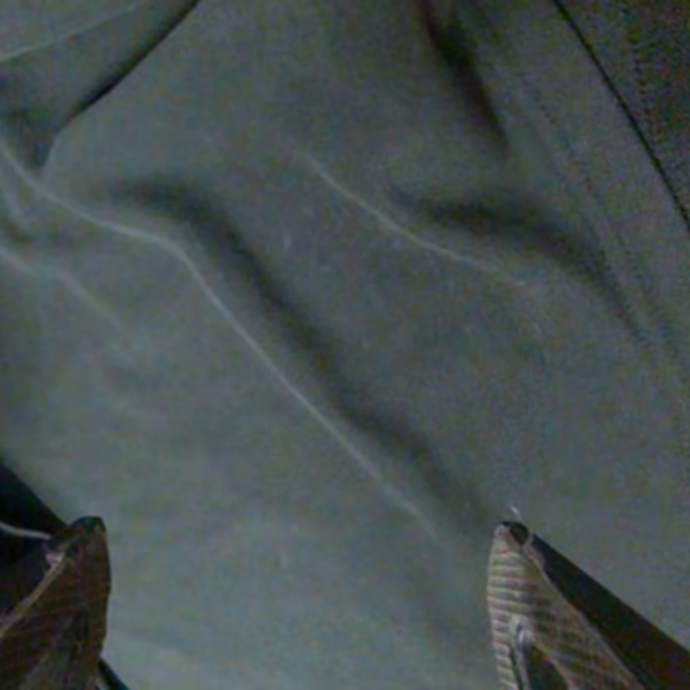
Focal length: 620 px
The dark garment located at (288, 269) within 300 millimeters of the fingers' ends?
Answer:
Yes.
